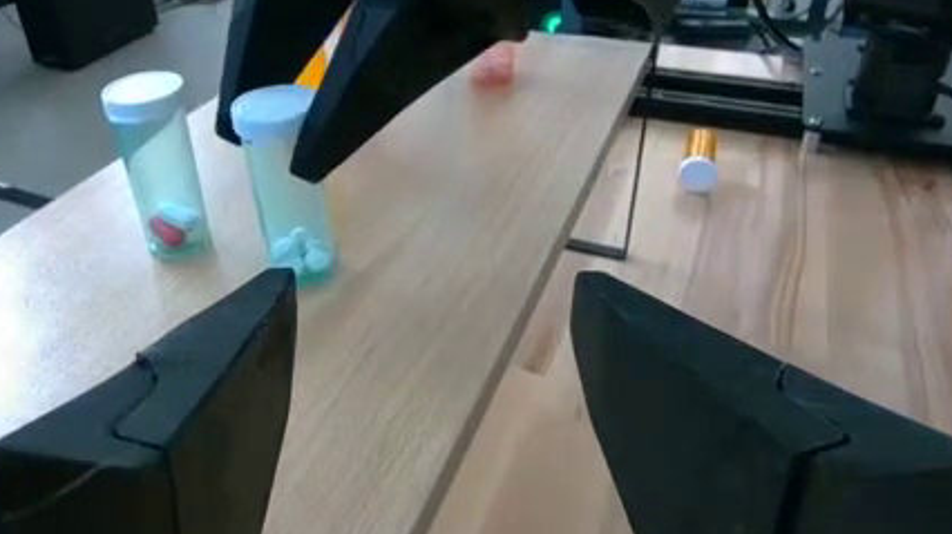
the bottle at pixel (141,103) lateral displacement relative to the gripper	Left: 8.7 centimeters.
the bottle at pixel (141,103) forward distance from tips along the approach axis	12.8 centimeters.
